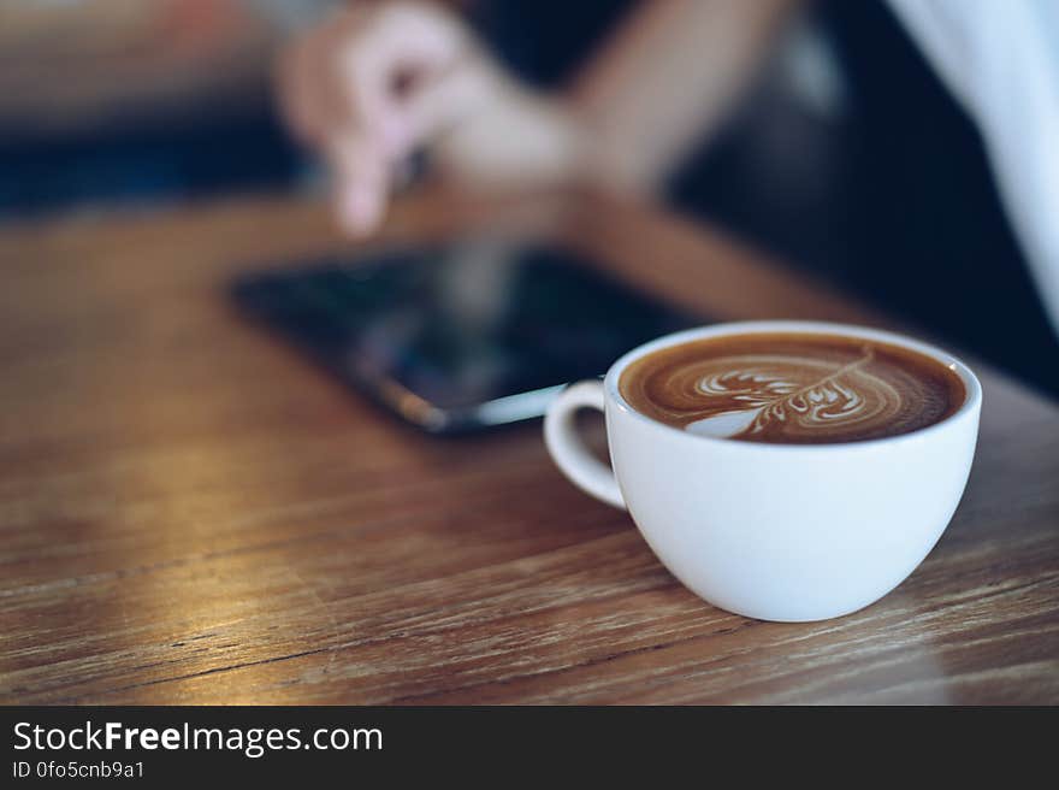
Q1. Order the coffee cup handle near (574, 444) and the white ceramic coffee cup near (775, 491) by distance to the camera: which is closest?
A1. The white ceramic coffee cup

Q2. Is the surface at (424, 505) nearer to the point the photo was taken from than the surface at (514, 345)?
A2. Yes

Q3. need distance the white ceramic coffee cup near (775, 491) to the surface at (424, 505)
(in millimeters)
A3. 144 mm

Q4. Tell me the distance from the viewpoint to the surface at (416, 354). (in millimeters)
A4. 641 mm

Q5. For this image, determine the depth of the surface at (96, 426). (in millimeters)
A5. 612 mm

